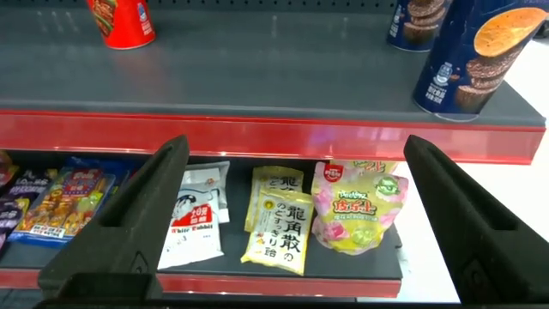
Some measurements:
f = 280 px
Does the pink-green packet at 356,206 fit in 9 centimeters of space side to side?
No.
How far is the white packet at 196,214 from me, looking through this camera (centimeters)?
~62.8 centimeters.
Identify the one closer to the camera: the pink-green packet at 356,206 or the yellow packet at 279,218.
The pink-green packet.
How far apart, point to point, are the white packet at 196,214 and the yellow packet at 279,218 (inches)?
~7.2 inches.
